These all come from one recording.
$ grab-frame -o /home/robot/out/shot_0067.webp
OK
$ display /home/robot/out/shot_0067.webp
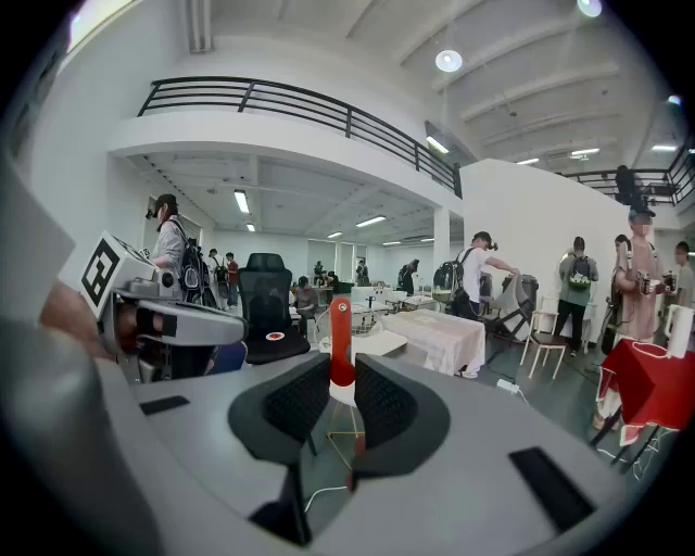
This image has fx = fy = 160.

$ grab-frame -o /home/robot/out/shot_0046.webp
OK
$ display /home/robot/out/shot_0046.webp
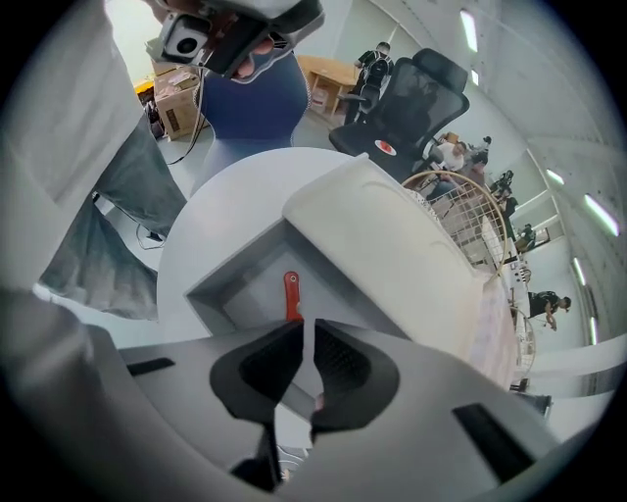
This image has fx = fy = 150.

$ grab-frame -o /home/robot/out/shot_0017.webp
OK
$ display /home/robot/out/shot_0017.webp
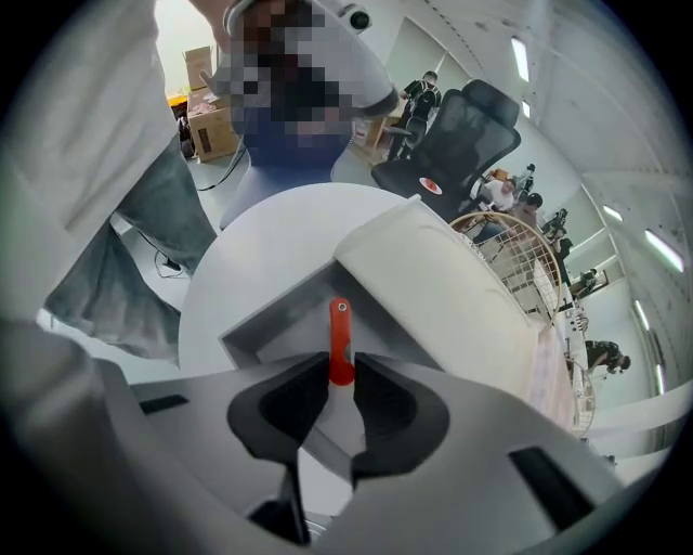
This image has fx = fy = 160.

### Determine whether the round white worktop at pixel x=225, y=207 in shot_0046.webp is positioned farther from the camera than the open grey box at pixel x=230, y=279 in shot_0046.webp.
yes

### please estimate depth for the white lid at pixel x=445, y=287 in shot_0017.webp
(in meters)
It's 0.13 m away.

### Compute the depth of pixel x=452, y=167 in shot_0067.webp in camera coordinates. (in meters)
Maybe 3.32 m.

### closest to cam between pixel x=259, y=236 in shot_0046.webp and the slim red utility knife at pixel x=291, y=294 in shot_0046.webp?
It looks like pixel x=259, y=236 in shot_0046.webp is nearer.

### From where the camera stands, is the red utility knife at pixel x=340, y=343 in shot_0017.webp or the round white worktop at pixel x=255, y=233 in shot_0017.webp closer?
It looks like the red utility knife is nearer.

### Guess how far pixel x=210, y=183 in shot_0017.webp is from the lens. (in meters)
I'd estimate 1.10 m.

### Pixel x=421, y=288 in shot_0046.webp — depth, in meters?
Roughly 0.12 m.

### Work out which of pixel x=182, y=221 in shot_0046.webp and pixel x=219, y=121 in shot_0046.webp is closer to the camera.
The closer one is pixel x=182, y=221 in shot_0046.webp.

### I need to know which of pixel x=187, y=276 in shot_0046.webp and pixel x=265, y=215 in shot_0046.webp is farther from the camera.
Pixel x=265, y=215 in shot_0046.webp, it's more distant.

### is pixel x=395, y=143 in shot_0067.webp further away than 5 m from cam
no

